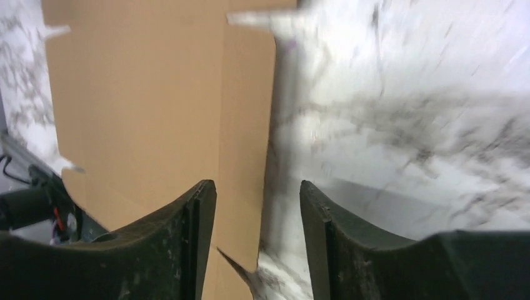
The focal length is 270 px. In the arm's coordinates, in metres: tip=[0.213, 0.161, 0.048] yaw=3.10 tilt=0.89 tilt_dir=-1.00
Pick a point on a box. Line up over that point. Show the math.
Box: pixel (160, 72)
Where the gripper would land: (291, 171)
Error right in the image ~ -0.127 m
Error up in the image ~ 0.072 m
Image right, in the arm's axes = (cos(yaw), sin(yaw)) = (cos(3.10), sin(3.10)) = (-0.999, 0.042)
Image up, in the arm's axes = (-sin(yaw), cos(yaw)) = (-0.042, -0.999)
Move = error right * image right + error up * image up = -0.127 * (-0.999, 0.042) + 0.072 * (-0.042, -0.999) = (0.124, -0.077) m
Goal = tip + move = (0.213, 0.161) + (0.124, -0.077) = (0.337, 0.084) m
Distance to move = sqrt(0.124**2 + (-0.077)**2) = 0.146 m
Lined up before the move (within 0.02 m)? 0.146 >= 0.02, so no
